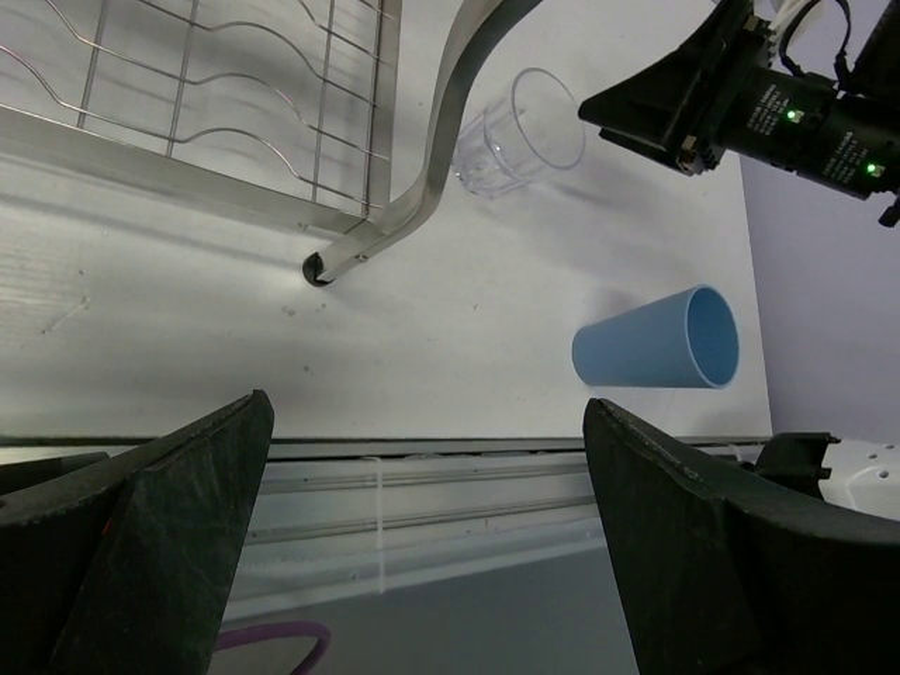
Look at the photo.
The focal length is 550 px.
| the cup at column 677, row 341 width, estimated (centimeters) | 7.2 |
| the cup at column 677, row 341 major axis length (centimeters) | 14.2 |
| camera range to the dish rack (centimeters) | 37.2 |
